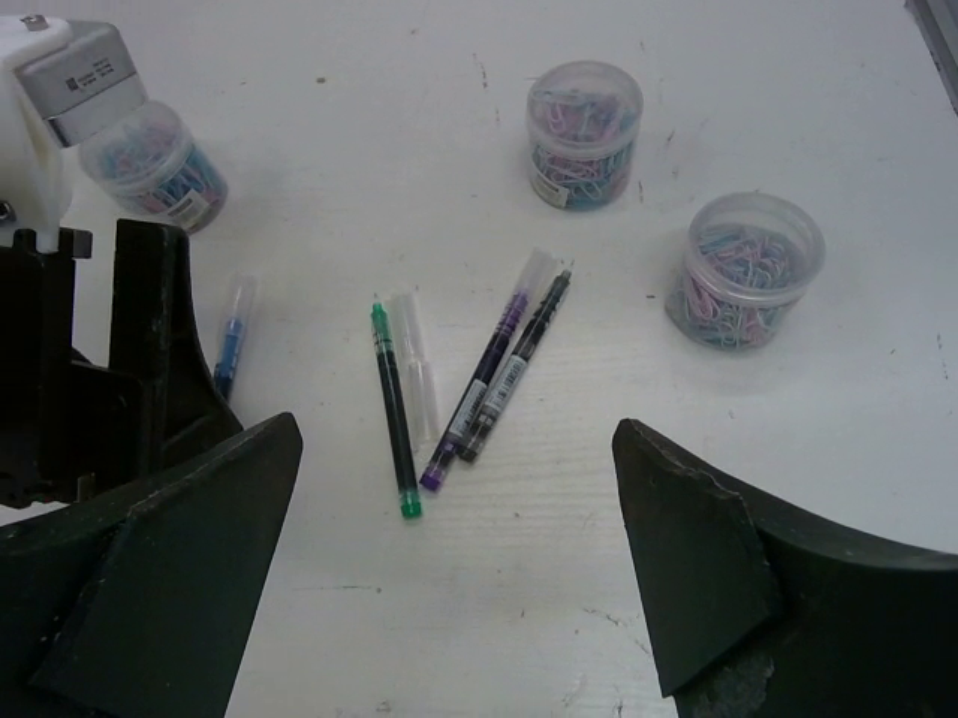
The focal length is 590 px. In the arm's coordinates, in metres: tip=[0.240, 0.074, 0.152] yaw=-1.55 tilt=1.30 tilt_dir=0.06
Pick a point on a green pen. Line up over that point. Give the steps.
Green pen: pixel (410, 507)
Spot straight below the gripper: (499, 520)
Gap right in the image ≈ -0.041 m
Gap up in the image ≈ 0.005 m
Image right, in the arm's axes = (cos(yaw), sin(yaw)) = (cos(-1.55), sin(-1.55)) = (0.021, -1.000)
Image up, in the arm's axes = (-sin(yaw), cos(yaw)) = (1.000, 0.021)
Move = gap right × image right + gap up × image up = -0.041 × (0.021, -1.000) + 0.005 × (1.000, 0.021) = (0.004, 0.041) m
Goal = tip + move = (0.240, 0.074) + (0.004, 0.041) = (0.244, 0.115) m
Distance to move = √(0.004² + 0.041²) = 0.041 m
Already lined up (within 0.02 m)? 0.041 ≥ 0.02, so no
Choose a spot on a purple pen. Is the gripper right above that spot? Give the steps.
Purple pen: pixel (541, 268)
Spot straight below the gripper: (499, 520)
Gap right in the image ≈ 0.024 m
Gap up in the image ≈ 0.133 m
Image right, in the arm's axes = (cos(yaw), sin(yaw)) = (cos(-1.55), sin(-1.55)) = (0.021, -1.000)
Image up, in the arm's axes = (-sin(yaw), cos(yaw)) = (1.000, 0.021)
Move = gap right × image right + gap up × image up = 0.024 × (0.021, -1.000) + 0.133 × (1.000, 0.021) = (0.134, -0.021) m
Goal = tip + move = (0.240, 0.074) + (0.134, -0.021) = (0.374, 0.053) m
Distance to move = √(0.134² + (-0.021)²) = 0.136 m
Lined up (within 0.02 m)? 0.136 ≥ 0.02, so no
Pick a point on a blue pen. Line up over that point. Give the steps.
Blue pen: pixel (244, 284)
Spot straight below the gripper: (499, 520)
Gap right in the image ≈ -0.147 m
Gap up in the image ≈ 0.134 m
Image right, in the arm's axes = (cos(yaw), sin(yaw)) = (cos(-1.55), sin(-1.55)) = (0.021, -1.000)
Image up, in the arm's axes = (-sin(yaw), cos(yaw)) = (1.000, 0.021)
Move = gap right × image right + gap up × image up = -0.147 × (0.021, -1.000) + 0.134 × (1.000, 0.021) = (0.131, 0.150) m
Goal = tip + move = (0.240, 0.074) + (0.131, 0.150) = (0.371, 0.224) m
Distance to move = √(0.131² + 0.150²) = 0.199 m
Already lined up (within 0.02 m)? 0.199 ≥ 0.02, so no
